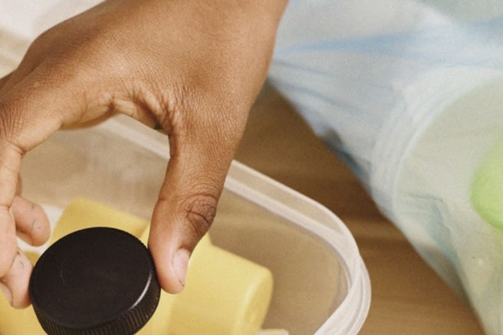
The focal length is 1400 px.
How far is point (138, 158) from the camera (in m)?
0.516
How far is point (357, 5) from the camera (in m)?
0.497
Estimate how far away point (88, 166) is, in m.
0.537
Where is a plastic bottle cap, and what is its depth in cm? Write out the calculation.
Pixel: (95, 288)
Opposite edges: (36, 312), (152, 263)
Size in the image = √((152 - 36)² + (312 - 263)²) = 126 px
True size ≈ 3.8 cm
Distance from the camera = focal length × true size / size in the image = 1400 × 3.8 / 126 = 42.2 cm
